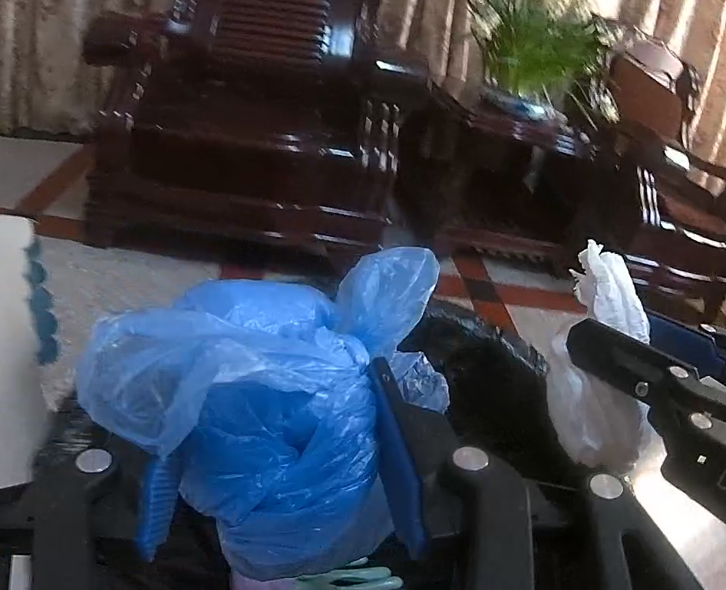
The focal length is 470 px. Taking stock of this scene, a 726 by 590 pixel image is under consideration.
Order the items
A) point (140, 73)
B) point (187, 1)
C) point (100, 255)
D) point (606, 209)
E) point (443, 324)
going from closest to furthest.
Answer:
point (443, 324), point (140, 73), point (100, 255), point (187, 1), point (606, 209)

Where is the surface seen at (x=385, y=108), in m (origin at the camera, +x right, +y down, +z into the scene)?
(0.066, -0.455, 1.099)

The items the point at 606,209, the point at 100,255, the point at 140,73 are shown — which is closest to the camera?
the point at 140,73

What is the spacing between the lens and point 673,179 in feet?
4.29

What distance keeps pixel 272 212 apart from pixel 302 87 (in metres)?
0.60

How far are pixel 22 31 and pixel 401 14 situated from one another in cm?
156.2

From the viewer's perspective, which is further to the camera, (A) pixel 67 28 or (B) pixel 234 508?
(A) pixel 67 28

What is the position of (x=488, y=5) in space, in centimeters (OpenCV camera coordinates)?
(37.1, -75.3, 106.1)

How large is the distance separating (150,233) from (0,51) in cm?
123.7

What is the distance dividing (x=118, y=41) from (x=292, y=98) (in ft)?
2.25

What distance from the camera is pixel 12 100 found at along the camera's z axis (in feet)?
4.86

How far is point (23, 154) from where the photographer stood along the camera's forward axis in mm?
1442

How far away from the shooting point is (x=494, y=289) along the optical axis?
141.1 cm

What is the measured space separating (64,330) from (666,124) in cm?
234.7

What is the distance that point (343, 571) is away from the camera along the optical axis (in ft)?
1.27

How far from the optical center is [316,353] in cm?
10.9

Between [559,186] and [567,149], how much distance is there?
462 mm

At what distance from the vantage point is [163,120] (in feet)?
3.31

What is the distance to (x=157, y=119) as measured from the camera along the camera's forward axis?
1.01 meters

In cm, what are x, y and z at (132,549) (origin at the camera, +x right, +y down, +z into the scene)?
(-3.5, 4.3, 6.2)

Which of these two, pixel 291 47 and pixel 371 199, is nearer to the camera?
pixel 371 199

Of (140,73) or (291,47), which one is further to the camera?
(291,47)

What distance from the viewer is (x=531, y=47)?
3.811 ft
